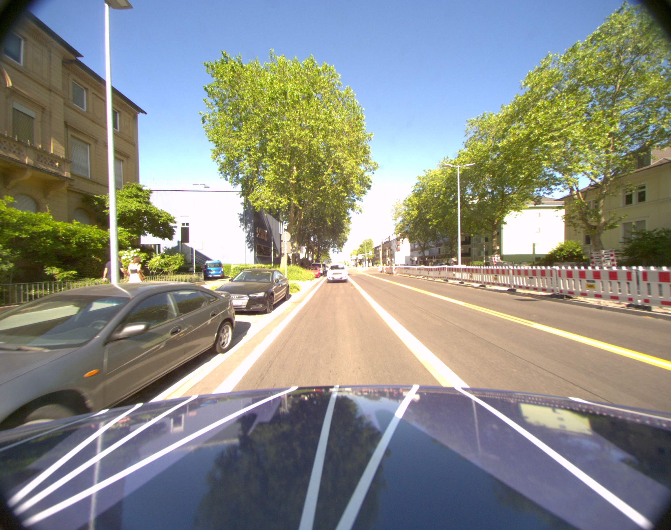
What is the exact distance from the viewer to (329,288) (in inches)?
668

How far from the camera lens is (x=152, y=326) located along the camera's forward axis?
3.25 meters

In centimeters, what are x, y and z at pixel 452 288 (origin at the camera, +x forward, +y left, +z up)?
(1435, -705, -126)

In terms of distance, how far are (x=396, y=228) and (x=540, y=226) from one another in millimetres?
27711

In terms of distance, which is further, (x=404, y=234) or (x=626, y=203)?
(x=404, y=234)

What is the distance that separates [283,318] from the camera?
767 cm

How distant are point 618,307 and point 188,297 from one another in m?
10.9

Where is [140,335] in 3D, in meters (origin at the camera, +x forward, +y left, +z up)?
(3.23, 2.69, -0.93)

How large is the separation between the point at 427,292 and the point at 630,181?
93.3 ft

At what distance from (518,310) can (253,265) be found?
27881 mm

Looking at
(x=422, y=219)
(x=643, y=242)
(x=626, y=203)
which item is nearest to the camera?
(x=643, y=242)

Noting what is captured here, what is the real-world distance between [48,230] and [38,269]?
6.45 ft

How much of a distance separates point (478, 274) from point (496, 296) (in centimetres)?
283

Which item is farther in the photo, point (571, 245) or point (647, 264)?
point (571, 245)

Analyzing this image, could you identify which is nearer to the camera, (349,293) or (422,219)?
(349,293)

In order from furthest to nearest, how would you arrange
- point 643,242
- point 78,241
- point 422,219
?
1. point 422,219
2. point 643,242
3. point 78,241

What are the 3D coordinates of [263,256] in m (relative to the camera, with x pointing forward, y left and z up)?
(38.99, 12.05, 1.84)

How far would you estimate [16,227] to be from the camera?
7.81 metres

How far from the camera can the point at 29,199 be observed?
10187 millimetres

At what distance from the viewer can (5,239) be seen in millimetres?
7605

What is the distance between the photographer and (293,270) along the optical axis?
23177 millimetres

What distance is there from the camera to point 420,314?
7.58 metres

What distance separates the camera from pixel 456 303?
9.27 metres
